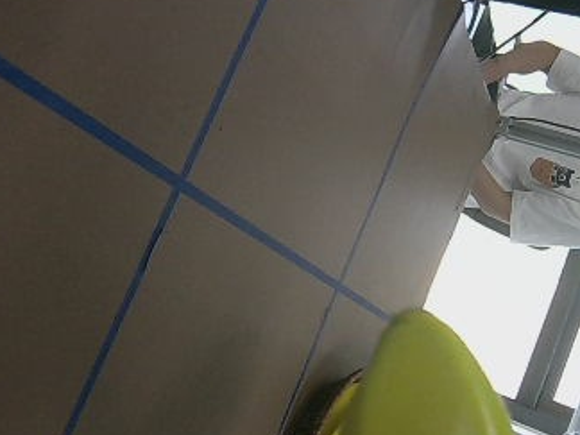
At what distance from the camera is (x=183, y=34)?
0.61 meters

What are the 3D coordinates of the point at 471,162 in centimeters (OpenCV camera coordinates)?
(29.7, -9.1, 134.2)

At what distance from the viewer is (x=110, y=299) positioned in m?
0.63

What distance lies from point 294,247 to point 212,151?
219 mm

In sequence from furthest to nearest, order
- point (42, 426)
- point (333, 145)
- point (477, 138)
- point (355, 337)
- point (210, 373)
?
point (477, 138), point (355, 337), point (333, 145), point (210, 373), point (42, 426)

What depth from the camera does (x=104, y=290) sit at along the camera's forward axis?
0.62 metres

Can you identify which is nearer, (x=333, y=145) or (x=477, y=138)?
(x=333, y=145)

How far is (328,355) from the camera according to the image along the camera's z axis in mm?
1061

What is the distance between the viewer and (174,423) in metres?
0.77

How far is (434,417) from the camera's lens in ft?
0.44

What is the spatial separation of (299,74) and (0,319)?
36.0 cm

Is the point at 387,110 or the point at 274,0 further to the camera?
the point at 387,110

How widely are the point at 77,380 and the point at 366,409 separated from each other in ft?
1.72

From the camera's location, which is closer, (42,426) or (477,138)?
(42,426)

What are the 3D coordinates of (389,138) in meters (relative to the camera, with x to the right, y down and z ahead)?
(0.121, -0.096, 1.008)

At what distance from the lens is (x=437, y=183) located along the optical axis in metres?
1.23

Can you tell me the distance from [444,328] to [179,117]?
509mm

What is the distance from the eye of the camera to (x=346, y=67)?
0.85 metres

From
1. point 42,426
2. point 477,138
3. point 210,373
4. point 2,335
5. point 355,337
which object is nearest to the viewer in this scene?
point 2,335

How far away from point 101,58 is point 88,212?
0.11m

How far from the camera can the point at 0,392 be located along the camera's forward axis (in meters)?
0.56

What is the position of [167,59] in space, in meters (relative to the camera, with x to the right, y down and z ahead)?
(-0.086, -0.112, 0.600)

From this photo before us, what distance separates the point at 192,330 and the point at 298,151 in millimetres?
203
